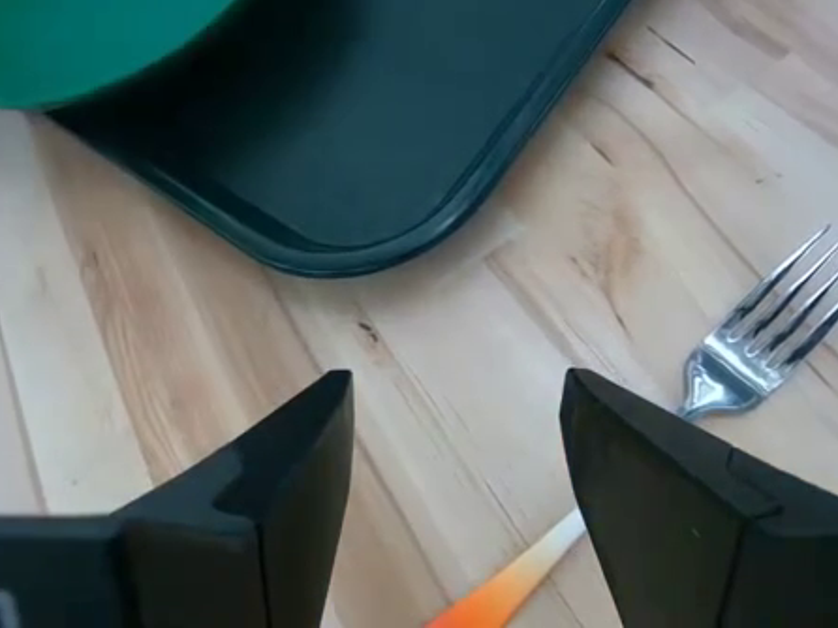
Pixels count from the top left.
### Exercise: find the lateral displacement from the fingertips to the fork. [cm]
11.1 to the right

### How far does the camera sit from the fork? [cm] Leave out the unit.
21.2

